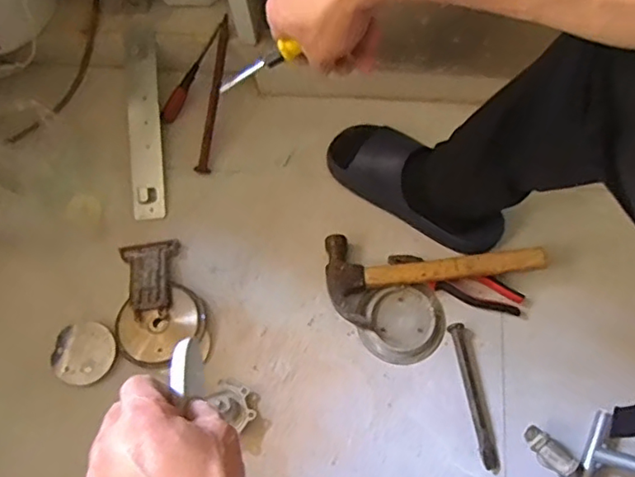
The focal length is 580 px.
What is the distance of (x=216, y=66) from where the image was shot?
92.1 centimetres

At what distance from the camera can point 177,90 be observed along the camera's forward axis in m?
0.91

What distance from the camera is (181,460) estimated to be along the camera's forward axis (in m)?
0.32

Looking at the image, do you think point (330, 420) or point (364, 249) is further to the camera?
point (364, 249)

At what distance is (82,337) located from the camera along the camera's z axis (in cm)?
81.6

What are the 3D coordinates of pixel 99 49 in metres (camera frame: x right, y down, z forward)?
(-0.352, -0.304, 0.962)

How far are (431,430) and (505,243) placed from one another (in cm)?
27.7

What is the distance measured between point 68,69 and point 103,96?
0.12m

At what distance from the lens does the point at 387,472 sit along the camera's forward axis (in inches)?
29.13

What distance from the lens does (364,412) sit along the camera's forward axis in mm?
769

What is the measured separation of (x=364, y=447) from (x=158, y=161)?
51.8 centimetres

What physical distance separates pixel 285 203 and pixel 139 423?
58.3 cm

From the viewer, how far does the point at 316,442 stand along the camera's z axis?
0.76 meters

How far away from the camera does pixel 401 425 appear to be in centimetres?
76.2

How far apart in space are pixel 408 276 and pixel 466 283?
0.09 meters

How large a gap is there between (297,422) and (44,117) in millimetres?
586

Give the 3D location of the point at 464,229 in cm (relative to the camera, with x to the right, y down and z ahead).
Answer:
(20.7, -1.1, 80.8)

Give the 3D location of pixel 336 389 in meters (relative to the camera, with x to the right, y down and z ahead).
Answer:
(0.026, 0.207, 0.782)

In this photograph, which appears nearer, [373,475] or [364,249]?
[373,475]

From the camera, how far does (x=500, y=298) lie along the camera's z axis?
0.80 metres
